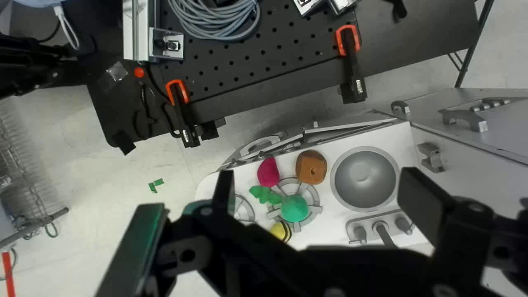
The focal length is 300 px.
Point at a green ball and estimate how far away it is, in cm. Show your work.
Position in the image: (294, 208)
Endpoints: (294, 194), (294, 222)
Apparent span = 222 - 194 = 28 px
True span ≈ 6.4 cm
Depth = focal length × true span / apparent span = 300 × 6.4 / 28 = 68.6 cm
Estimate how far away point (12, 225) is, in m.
1.456
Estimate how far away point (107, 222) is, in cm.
149.0
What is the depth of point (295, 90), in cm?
47.2
